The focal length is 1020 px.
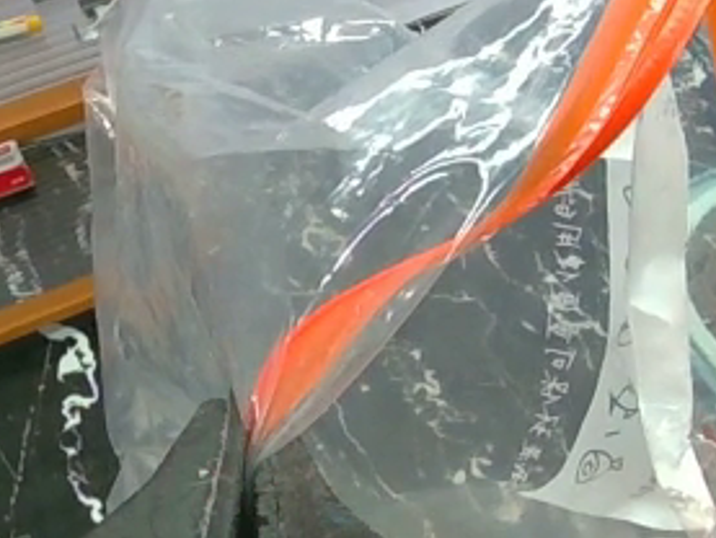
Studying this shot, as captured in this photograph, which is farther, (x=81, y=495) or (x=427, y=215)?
(x=81, y=495)

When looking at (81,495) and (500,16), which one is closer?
(500,16)

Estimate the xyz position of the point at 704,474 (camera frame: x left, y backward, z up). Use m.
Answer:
(-0.069, -0.208, -0.041)

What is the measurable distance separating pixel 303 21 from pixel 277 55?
19 mm

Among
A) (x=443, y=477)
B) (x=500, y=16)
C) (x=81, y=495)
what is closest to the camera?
(x=500, y=16)

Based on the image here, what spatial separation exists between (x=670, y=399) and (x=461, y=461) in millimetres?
46

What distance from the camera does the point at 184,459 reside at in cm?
12.1

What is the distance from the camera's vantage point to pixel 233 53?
207 millimetres

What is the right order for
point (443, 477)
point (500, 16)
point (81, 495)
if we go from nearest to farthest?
1. point (500, 16)
2. point (443, 477)
3. point (81, 495)

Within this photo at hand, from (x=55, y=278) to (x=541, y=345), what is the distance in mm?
472

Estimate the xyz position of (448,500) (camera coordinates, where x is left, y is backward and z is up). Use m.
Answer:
(-0.016, -0.188, -0.043)

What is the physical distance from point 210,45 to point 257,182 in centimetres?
5.9

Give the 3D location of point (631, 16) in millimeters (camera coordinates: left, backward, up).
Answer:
(-39, -150, 36)

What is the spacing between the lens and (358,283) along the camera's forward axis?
14.5 cm

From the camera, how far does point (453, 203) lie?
0.477 feet

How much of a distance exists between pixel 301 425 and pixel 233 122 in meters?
0.066

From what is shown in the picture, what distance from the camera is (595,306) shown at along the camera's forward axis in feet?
0.682

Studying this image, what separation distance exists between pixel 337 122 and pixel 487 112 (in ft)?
0.085

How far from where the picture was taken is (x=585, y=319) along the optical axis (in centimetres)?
20.7

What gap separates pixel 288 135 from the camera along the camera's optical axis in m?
0.168

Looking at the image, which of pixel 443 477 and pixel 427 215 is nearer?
pixel 427 215

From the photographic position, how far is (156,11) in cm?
22.5

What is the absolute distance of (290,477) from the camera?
114mm
